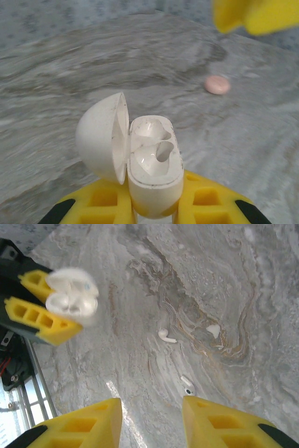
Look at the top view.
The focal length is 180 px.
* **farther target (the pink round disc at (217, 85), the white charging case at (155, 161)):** the pink round disc
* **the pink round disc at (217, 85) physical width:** 5.1 cm
